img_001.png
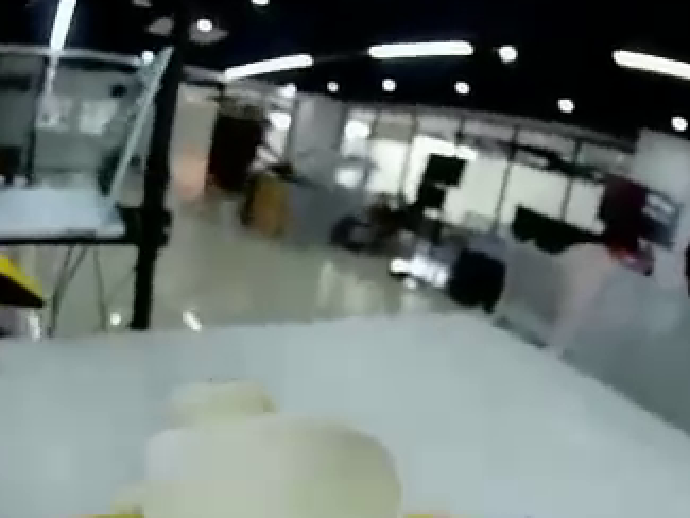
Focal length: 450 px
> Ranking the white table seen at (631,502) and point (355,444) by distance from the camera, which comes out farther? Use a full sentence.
Between the white table seen at (631,502) and point (355,444), the object deeper in the scene is the white table seen at (631,502).
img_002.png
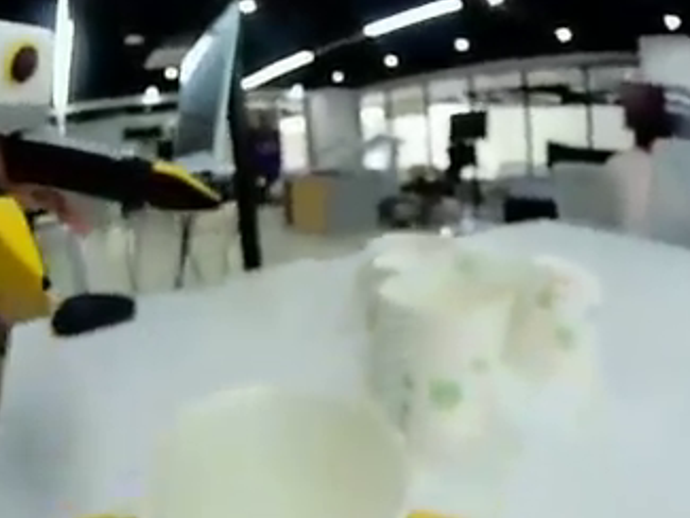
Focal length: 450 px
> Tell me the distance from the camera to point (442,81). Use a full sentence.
The distance from the camera to point (442,81) comes out to 5.35 meters.
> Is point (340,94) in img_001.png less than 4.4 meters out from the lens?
no
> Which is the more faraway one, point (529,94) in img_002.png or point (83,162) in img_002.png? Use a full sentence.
Ranking point (529,94) in img_002.png and point (83,162) in img_002.png by depth, the farther comes out as point (529,94) in img_002.png.
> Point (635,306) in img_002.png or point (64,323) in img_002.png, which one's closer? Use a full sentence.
Between point (64,323) in img_002.png and point (635,306) in img_002.png, the one more in the foreground is point (64,323) in img_002.png.
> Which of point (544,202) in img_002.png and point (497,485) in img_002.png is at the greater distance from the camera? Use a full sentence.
Out of point (544,202) in img_002.png and point (497,485) in img_002.png, the one further from the camera is point (544,202) in img_002.png.
